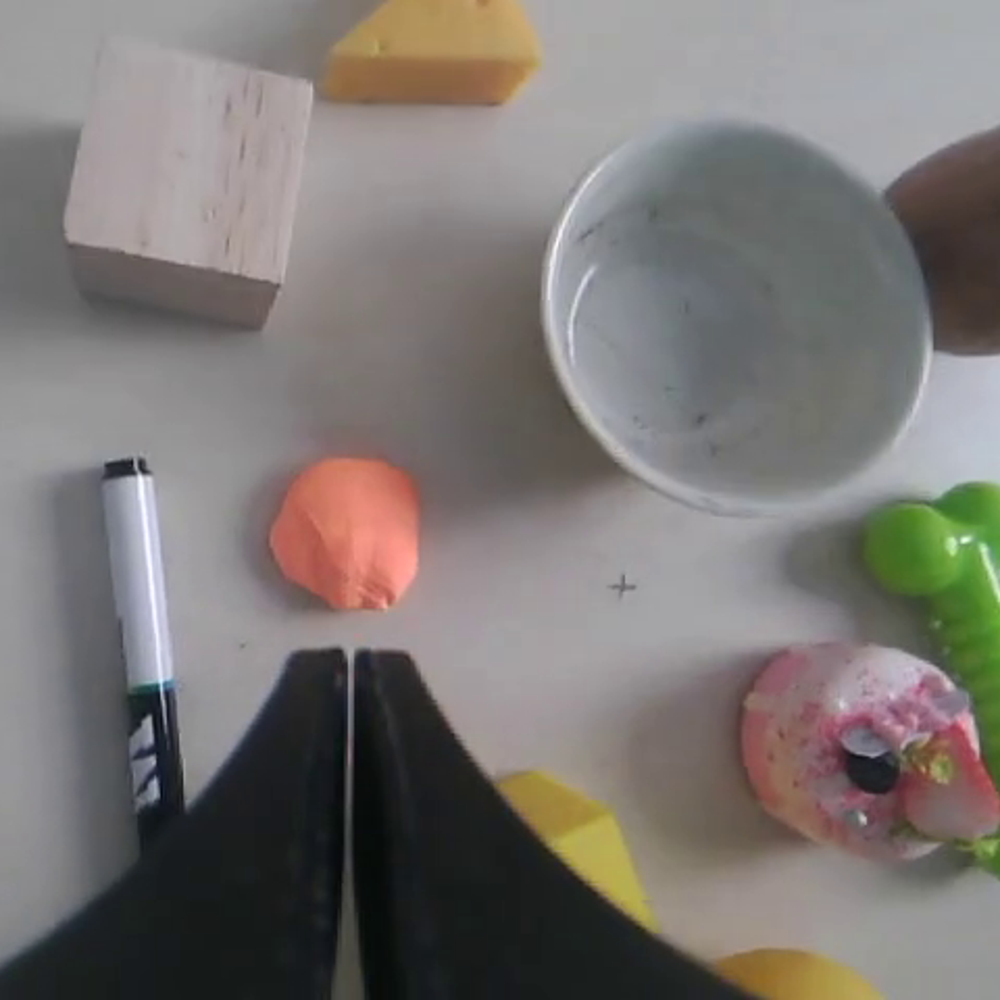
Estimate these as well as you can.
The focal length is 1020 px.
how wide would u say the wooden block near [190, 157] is Approximately 6 cm
